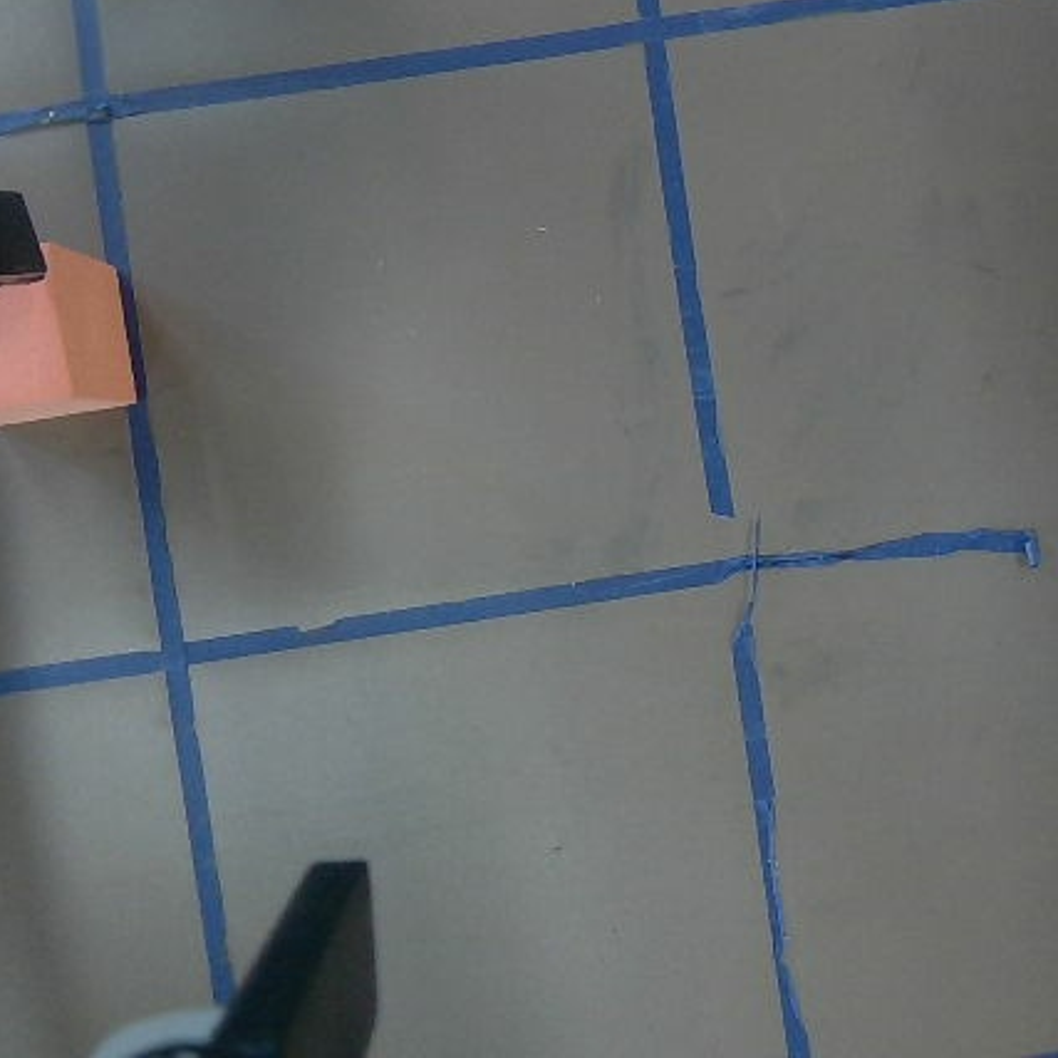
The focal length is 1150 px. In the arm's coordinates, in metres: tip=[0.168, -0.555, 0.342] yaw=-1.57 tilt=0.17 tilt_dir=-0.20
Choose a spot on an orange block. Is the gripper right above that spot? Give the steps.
Orange block: pixel (11, 353)
Where the gripper would land: (640, 648)
Offset right in the picture ~ -0.238 m
Offset up in the picture ~ 0.122 m
Picture right, in the arm's axes = (cos(yaw), sin(yaw)) = (cos(-1.57), sin(-1.57)) = (0.001, -1.000)
Picture up, in the arm's axes = (-sin(yaw), cos(yaw)) = (1.000, 0.001)
Move = offset right * picture right + offset up * picture up = -0.238 * (0.001, -1.000) + 0.122 * (1.000, 0.001) = (0.122, 0.238) m
Target = tip + move = (0.168, -0.555) + (0.122, 0.238) = (0.290, -0.317) m
Distance to move = sqrt(0.122**2 + 0.238**2) = 0.267 m
Lined up (within 0.02 m)? 0.267 >= 0.02, so no
